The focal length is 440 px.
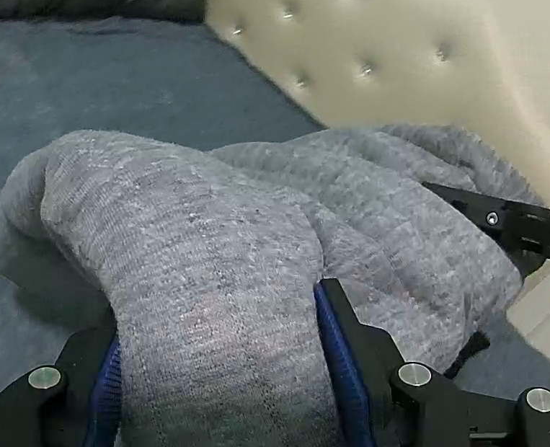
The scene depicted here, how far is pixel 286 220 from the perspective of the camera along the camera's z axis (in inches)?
4.99

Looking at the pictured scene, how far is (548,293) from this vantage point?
1.971 feet

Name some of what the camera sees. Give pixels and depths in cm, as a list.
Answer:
- grey sweater (225, 243): 11.0 cm

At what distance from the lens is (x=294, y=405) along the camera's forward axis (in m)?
0.098

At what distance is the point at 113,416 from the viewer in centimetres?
8.4

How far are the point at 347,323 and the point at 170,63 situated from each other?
0.714 m

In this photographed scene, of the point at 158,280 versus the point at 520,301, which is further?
the point at 520,301

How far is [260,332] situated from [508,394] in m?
0.551

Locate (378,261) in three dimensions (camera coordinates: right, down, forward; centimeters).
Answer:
(3.3, 1.2, 14.0)

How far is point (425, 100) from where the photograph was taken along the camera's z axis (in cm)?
62.7

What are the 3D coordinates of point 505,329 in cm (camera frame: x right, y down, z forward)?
(34.6, 16.4, 59.4)

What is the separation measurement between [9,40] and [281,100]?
488mm

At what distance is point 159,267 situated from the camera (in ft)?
0.340

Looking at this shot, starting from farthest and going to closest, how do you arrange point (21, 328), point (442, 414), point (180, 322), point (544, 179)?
point (544, 179) → point (21, 328) → point (180, 322) → point (442, 414)

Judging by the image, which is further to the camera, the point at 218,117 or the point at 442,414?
the point at 218,117

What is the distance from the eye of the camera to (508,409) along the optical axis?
0.252 feet

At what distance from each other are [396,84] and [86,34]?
0.535 m

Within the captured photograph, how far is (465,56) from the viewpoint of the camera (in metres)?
0.566
